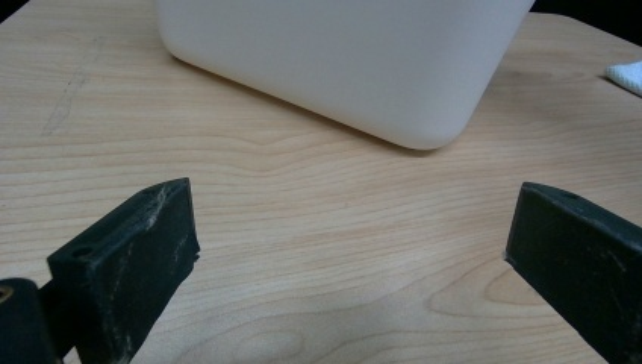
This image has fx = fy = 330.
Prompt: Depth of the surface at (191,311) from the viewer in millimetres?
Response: approx. 123 mm

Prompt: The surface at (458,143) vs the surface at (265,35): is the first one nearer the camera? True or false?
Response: false

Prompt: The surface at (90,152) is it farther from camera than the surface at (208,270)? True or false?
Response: true

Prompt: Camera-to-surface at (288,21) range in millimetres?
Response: approx. 189 mm

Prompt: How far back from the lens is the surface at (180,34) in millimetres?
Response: approx. 233 mm

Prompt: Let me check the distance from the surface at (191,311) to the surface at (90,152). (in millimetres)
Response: approx. 115 mm

